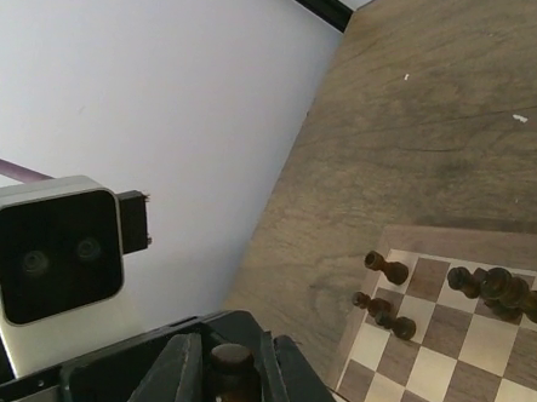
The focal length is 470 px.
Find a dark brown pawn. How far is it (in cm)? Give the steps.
Pixel: (396, 271)
Edge pixels: (364, 257), (407, 278)
Apparent size = √((407 - 364)² + (278 - 257)²) = 48 px
Physical size ≈ 3.5 cm
Distance = focal length · physical size / apparent size = 470 · 3.5 / 48 = 34.3 cm
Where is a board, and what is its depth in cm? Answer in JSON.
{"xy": [485, 397], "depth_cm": 26.0}
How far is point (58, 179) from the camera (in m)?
0.17
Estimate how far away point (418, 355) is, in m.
0.31
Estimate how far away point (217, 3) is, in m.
0.75
